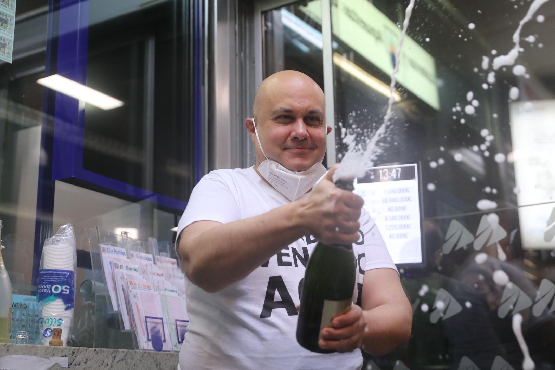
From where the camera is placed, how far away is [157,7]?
277 centimetres

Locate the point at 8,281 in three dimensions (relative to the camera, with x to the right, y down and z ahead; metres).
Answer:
(-0.64, 0.23, 1.53)

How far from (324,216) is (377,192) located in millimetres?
1644

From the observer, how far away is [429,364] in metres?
2.39

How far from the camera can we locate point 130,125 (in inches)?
101

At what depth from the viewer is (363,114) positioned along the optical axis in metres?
2.67

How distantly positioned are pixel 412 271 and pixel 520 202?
0.47 m

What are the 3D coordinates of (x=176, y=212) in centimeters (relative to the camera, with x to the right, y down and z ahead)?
(-41, 11, 261)

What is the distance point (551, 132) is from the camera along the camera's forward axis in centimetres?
225

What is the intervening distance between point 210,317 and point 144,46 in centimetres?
173

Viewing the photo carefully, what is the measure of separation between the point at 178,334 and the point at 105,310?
31 centimetres

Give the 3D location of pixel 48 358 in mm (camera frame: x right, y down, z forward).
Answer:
(-546, 414, 1536)

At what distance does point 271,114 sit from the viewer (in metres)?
1.45

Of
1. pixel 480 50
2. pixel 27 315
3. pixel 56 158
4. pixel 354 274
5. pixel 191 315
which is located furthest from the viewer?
pixel 480 50

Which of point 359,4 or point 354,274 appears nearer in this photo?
point 354,274

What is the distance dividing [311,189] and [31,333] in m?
0.86

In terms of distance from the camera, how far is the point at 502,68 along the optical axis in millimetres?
2395

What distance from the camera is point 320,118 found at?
1.44 meters

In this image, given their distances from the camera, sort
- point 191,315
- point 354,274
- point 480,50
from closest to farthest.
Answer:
point 354,274
point 191,315
point 480,50

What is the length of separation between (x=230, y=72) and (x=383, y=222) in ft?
3.22

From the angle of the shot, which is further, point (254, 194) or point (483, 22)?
point (483, 22)

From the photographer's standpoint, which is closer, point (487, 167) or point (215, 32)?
point (487, 167)

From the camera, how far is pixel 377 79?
2672 mm
